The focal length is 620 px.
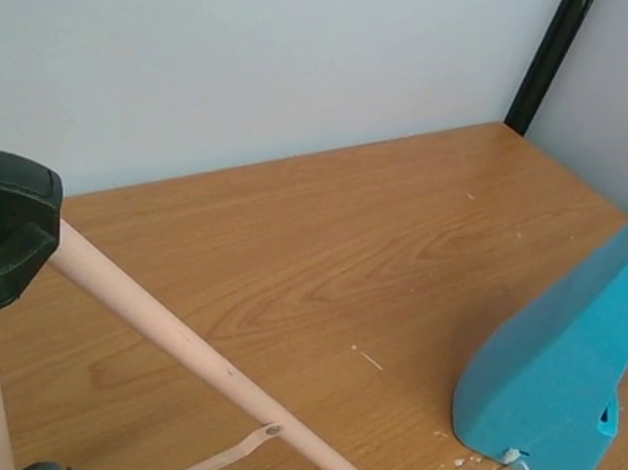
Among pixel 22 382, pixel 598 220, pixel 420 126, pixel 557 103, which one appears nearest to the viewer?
pixel 22 382

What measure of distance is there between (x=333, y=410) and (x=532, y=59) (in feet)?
2.155

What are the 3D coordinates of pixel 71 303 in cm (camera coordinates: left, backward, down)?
(18.3, -47.9, 5.3)

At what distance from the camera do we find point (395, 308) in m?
0.555

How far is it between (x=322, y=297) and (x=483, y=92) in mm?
472

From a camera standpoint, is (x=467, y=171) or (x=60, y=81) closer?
(x=60, y=81)

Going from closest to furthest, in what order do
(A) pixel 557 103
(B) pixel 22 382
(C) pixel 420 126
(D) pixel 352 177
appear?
1. (B) pixel 22 382
2. (D) pixel 352 177
3. (C) pixel 420 126
4. (A) pixel 557 103

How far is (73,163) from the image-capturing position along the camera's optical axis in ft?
1.851

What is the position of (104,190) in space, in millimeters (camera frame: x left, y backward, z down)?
(196, -600, -42)

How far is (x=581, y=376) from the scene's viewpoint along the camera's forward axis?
0.395 m

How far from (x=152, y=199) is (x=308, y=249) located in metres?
0.154

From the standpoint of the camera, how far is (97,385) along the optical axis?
0.429m

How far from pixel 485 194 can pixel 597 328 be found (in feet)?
1.273

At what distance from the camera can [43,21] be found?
47.5 centimetres

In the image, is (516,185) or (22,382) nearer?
(22,382)

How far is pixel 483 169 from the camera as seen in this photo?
0.798 metres

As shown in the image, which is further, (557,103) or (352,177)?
(557,103)

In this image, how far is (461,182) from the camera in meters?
0.759

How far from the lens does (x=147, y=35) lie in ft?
1.739

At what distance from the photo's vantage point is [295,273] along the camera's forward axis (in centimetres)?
56.1

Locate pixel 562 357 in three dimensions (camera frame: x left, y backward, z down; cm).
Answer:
(-16.4, -39.2, 8.0)

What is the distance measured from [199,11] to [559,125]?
1.947 feet

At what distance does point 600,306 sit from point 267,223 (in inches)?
13.06
